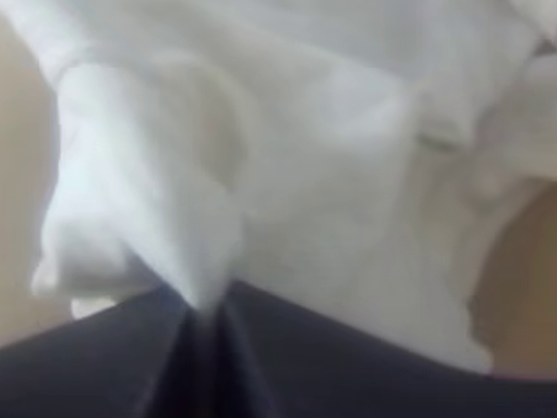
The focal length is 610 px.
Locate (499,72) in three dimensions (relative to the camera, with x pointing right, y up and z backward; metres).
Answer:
(0.132, 0.077, -0.340)

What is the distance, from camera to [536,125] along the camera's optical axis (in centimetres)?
33.5

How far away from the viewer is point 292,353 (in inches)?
2.54

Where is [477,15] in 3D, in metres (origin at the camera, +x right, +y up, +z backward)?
(0.128, 0.118, -0.359)

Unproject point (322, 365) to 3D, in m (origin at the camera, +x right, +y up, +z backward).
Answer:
(0.005, -0.016, -0.060)

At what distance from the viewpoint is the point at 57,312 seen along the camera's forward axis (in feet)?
0.971

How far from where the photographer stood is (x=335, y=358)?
0.063m

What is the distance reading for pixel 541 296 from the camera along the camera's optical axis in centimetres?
32.7

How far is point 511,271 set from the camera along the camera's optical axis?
0.329m

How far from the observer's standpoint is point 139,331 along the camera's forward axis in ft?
0.246

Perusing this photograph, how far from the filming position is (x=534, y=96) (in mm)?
340

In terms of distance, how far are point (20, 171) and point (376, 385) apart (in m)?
0.305

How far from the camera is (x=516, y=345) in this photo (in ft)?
1.036
